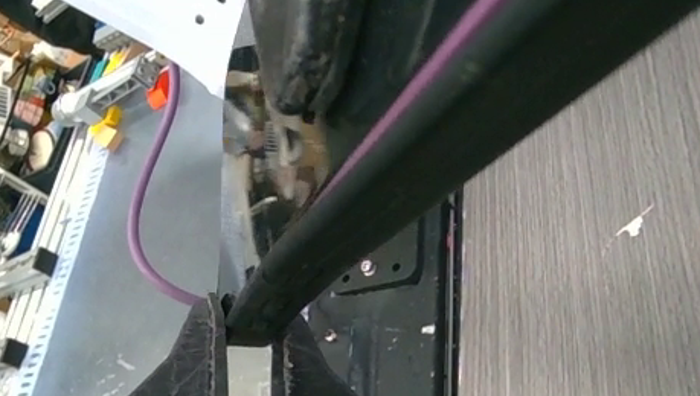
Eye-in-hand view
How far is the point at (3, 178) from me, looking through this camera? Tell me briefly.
From the lens, the point at (3, 178) is about 2.485 m away.
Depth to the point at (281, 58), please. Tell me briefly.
The point at (281, 58) lies at roughly 0.071 m from the camera.
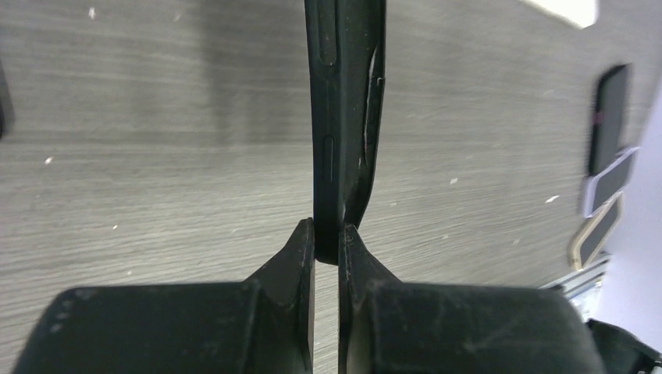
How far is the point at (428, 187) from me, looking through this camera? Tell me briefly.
From the lens, the point at (428, 187) is about 0.319 m away.
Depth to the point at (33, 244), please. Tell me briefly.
The point at (33, 244) lies at roughly 0.168 m from the camera.
